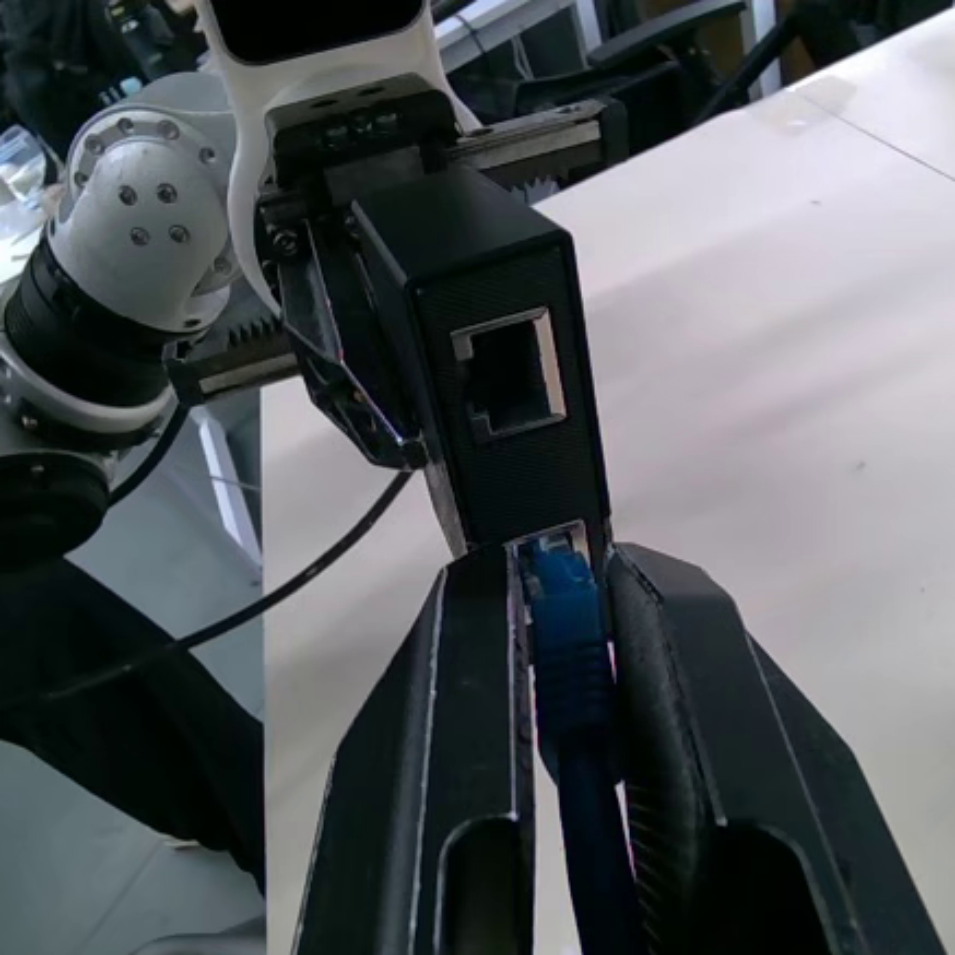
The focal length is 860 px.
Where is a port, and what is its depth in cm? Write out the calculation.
Location: (510, 370)
Endpoints: (499, 319), (522, 430)
Size in the image = √((522 − 499)² + (430 − 319)²) = 113 px
Actual size ≈ 1.5 cm
Distance from the camera = focal length × actual size ÷ size in the image = 860 × 1.5 ÷ 113 = 11.4 cm
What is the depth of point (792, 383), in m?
0.350
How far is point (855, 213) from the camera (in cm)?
41.6
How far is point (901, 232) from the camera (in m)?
0.391
